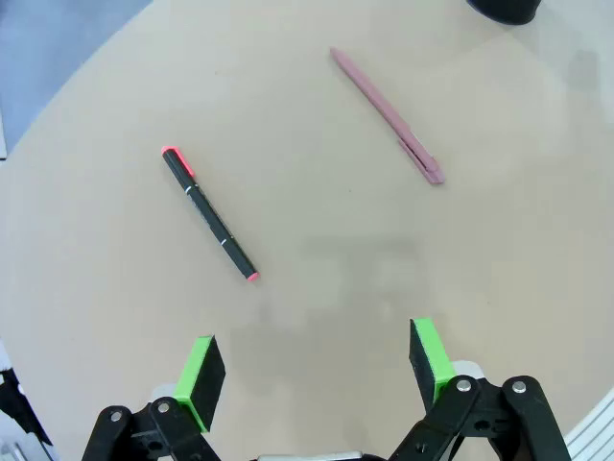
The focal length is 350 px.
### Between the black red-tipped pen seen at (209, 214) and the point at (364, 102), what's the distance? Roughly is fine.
15 cm

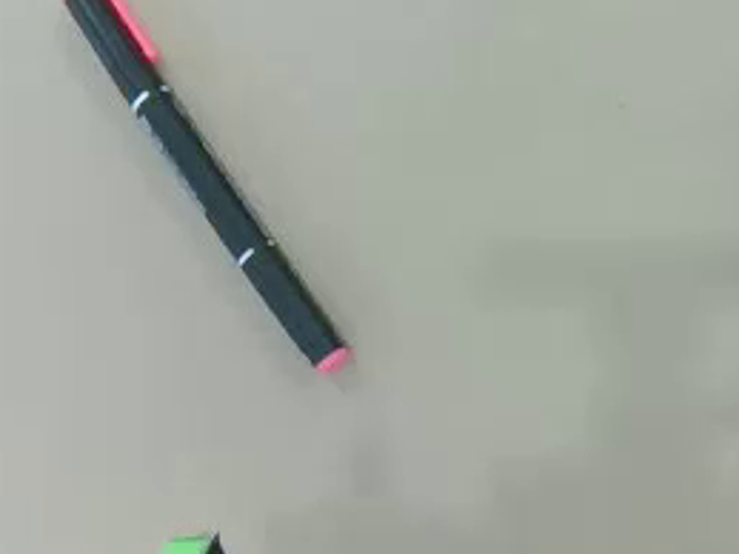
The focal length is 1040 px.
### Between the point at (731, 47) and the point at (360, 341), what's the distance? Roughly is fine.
12 cm

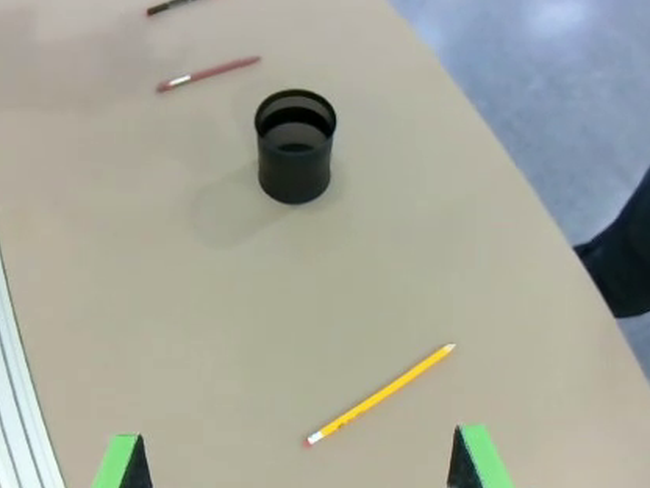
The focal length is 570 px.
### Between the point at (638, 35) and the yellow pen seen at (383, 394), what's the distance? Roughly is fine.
243 cm

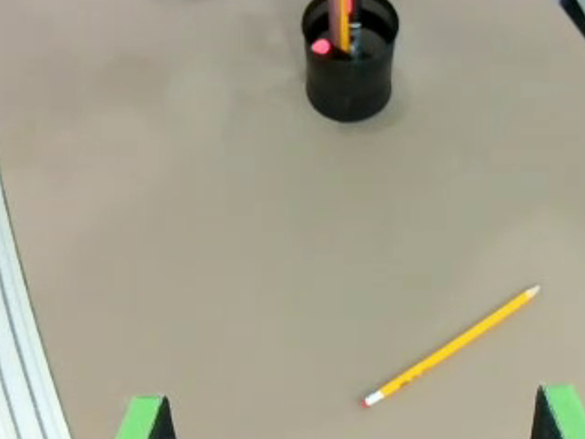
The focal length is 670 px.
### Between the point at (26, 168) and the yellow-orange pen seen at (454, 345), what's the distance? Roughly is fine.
43 cm

